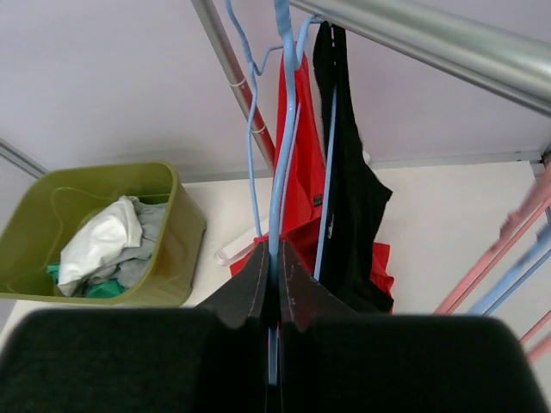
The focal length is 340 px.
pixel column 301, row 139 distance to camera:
445 millimeters
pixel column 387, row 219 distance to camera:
634 millimeters
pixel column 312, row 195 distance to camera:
458 millimeters
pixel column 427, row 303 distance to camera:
544 millimeters
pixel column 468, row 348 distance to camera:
31 millimeters
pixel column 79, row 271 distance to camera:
597 millimeters
